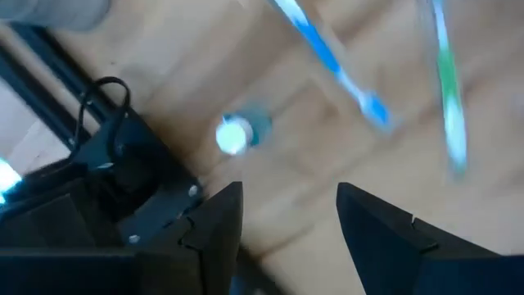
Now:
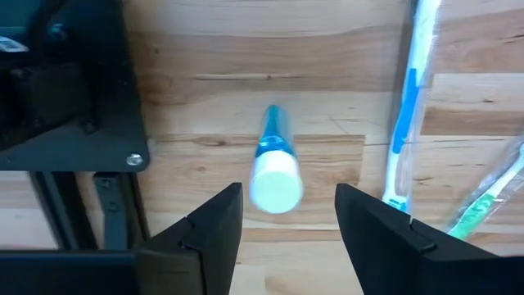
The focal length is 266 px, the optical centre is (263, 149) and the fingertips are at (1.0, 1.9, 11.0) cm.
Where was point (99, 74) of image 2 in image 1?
[150, 156]
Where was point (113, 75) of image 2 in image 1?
[156, 153]
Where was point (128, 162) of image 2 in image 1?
[190, 194]
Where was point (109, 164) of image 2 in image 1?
[183, 202]
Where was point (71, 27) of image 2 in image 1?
[127, 142]
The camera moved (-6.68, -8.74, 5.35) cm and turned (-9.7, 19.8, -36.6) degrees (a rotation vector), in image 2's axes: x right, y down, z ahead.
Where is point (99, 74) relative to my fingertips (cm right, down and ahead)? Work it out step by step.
In image 1: (150, 156)
Lens distortion: small
Corrected for the turn = (150, 156) rotated by (9.7, -19.8, 36.6) degrees = (58, -14)
Shift in y = -14 − 74 = -88 px
Pixels from centre = -14 − 149 = -163 px
Depth = (focal length × move down − pixels from centre × move ahead) ÷ shift = (266 × (-8.74) − (-163) × 5.35) ÷ (-88) = (-2324.84 − (-872.05)) ÷ (-88) = -1452.79 ÷ (-88) = 16.5 cm
Right of the camera ≈ -10.3 cm
Down from the camera ≈ -4.8 cm
Offset = (right, down, depth) − fingertips = (-10.3, -4.8, 16.5) − (1.0, 1.9, 11.0) = (-11.3, -6.7, 5.5) cm
Between the fingers? no
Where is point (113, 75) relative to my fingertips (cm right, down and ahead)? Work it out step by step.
In image 1: (156, 153)
Lens distortion: small
Corrected for the turn = (156, 153) rotated by (9.7, -19.8, 36.6) degrees = (68, -11)
Shift in y = -11 − 75 = -86 px
Pixels from centre = -11 − 149 = -160 px
Depth = (focal length × move down − pixels from centre × move ahead) ÷ shift = (266 × (-8.74) − (-160) × 5.35) ÷ (-86) = (-2324.84 − (-856)) ÷ (-86) = -1468.84 ÷ (-86) = 17.1 cm
Right of the camera = (x − centre x) × depth ÷ focal length = (113 − 263) × 17.1 ÷ 266 = -9.6 cm
Down from the camera = (y − centre y) × depth ÷ focal length = (75 − 149) × 17.1 ÷ 266 = -4.8 cm
Offset = (right, down, depth) − fingertips = (-9.6, -4.8, 17.1) − (1.0, 1.9, 11.0) = (-10.6, -6.7, 6.1) cm
Between the fingers? no
